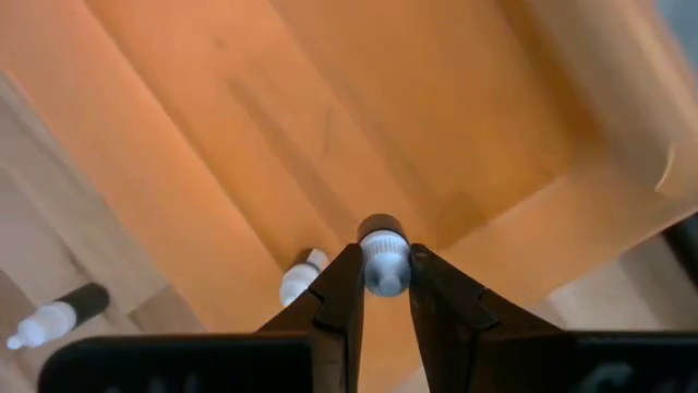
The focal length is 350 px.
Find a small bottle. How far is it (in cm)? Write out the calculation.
Position in the image: (63, 314)
Edges: (49, 304), (65, 334)
Span in the image = √((65 - 49)² + (334 - 304)²) = 34 px
Real span ≈ 1.8 cm
Depth = focal length · real span / span in the image = 350 · 1.8 / 34 = 18.5 cm
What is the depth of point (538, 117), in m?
0.177
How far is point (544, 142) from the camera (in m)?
0.178
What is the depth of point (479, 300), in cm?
6.8
